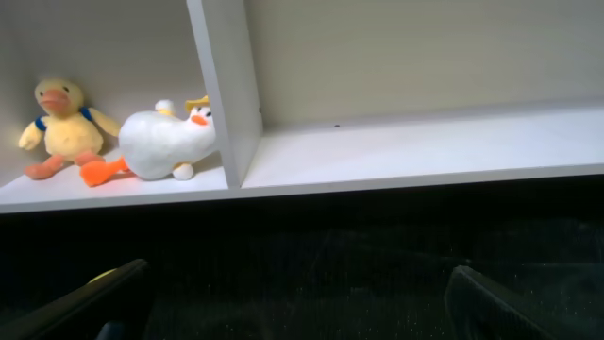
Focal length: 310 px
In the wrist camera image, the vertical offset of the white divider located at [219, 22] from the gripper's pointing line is 61 mm up.
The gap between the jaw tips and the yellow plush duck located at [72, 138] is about 425 mm.
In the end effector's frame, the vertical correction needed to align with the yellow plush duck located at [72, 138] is 75 mm down.
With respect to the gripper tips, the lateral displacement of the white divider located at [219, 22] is 81 mm left.
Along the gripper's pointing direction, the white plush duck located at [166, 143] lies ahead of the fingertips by 224 mm.
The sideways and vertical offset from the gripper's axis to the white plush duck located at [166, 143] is 145 mm left and 52 mm down.
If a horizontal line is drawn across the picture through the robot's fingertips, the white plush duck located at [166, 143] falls above it.
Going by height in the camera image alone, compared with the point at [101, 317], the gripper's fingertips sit higher.
